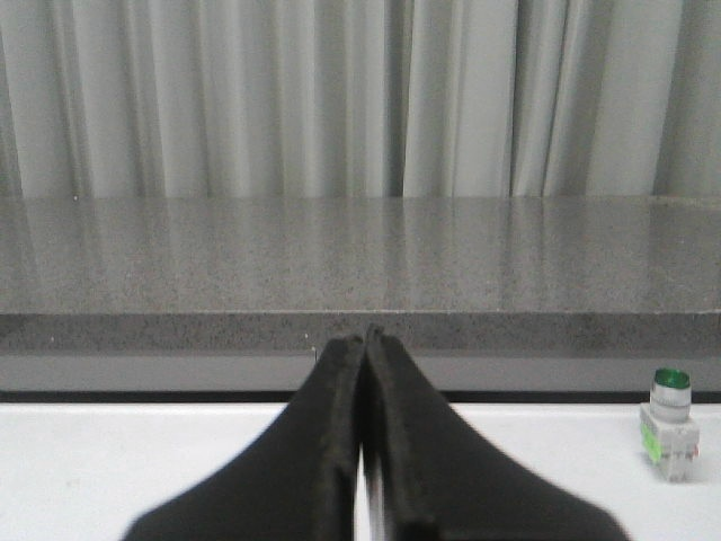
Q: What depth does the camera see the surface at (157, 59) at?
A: 105.4 centimetres
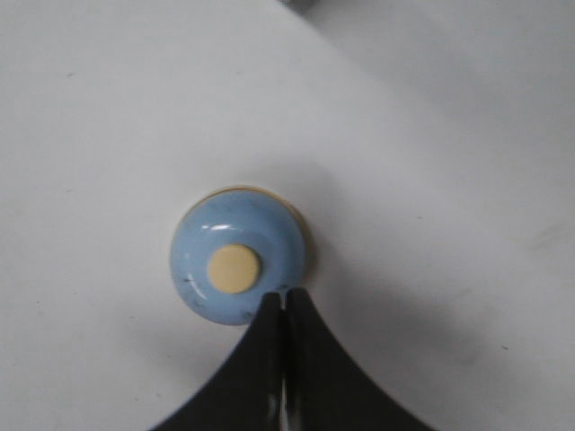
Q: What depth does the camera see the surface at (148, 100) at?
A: 20.3 centimetres
